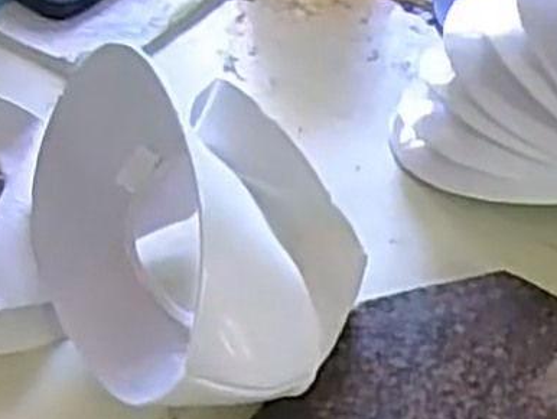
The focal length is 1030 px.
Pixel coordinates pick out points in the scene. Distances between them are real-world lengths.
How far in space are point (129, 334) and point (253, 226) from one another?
80 mm

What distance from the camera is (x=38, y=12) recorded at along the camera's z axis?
0.607 metres

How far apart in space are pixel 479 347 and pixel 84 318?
0.523 ft

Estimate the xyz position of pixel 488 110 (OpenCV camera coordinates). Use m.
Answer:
(0.094, -0.044, 0.466)

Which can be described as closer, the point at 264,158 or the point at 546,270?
the point at 264,158

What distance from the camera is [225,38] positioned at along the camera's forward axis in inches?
23.41

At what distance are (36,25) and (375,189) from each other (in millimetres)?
234

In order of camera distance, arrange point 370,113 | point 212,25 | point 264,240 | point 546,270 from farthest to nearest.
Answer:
1. point 212,25
2. point 370,113
3. point 546,270
4. point 264,240

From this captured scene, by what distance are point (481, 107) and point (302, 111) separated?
11.0 centimetres

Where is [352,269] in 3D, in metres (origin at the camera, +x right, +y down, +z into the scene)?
(0.029, 0.023, 0.399)

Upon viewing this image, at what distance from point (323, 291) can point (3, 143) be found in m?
0.181

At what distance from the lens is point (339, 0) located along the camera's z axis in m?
0.624

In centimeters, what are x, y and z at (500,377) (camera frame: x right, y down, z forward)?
(8.4, 6.4, 40.0)

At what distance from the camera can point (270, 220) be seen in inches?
15.21

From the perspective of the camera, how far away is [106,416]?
1.319 ft

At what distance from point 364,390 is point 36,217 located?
0.523ft

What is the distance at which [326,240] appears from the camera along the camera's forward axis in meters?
0.394

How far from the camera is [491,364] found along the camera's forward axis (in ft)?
1.323

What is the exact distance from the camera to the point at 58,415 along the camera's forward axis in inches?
15.82

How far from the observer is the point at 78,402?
0.406 m

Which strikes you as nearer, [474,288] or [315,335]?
[315,335]

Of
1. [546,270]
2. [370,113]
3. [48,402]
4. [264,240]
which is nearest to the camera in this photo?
[264,240]

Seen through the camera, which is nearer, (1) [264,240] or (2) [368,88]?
(1) [264,240]
